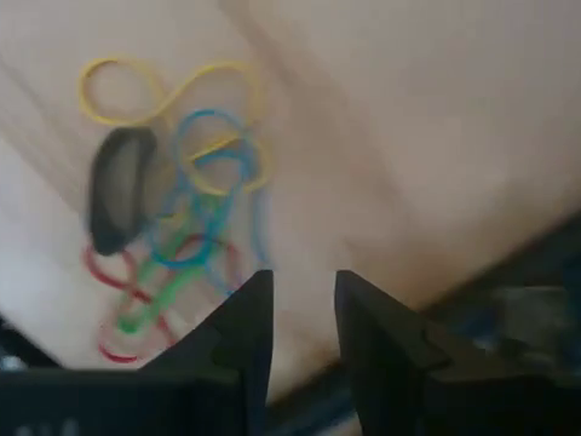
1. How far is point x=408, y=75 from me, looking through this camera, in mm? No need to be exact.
159mm
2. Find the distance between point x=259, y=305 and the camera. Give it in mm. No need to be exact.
80mm
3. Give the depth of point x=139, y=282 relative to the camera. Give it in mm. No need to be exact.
182mm
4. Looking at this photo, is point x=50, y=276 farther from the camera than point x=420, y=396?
yes
